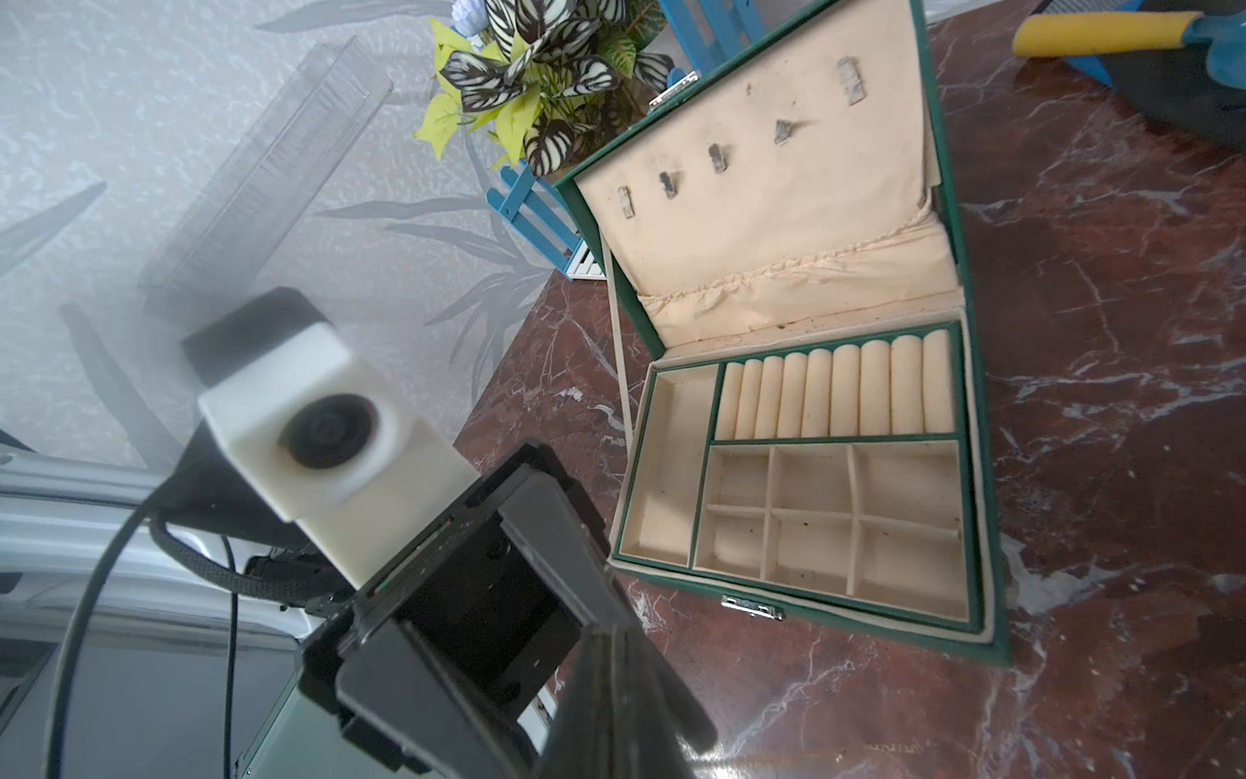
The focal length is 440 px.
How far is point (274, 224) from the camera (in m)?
0.574
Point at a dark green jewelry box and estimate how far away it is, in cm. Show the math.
Location: (798, 252)
Edge pixels: (649, 370), (973, 323)
Apparent size = √((973 - 649)² + (370 - 323)²) = 327 px
Physical size ≈ 22.5 cm
Distance = focal length · physical size / apparent size = 440 · 22.5 / 327 = 30.3 cm
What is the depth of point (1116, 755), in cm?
19.1
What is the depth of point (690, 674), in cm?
32.0
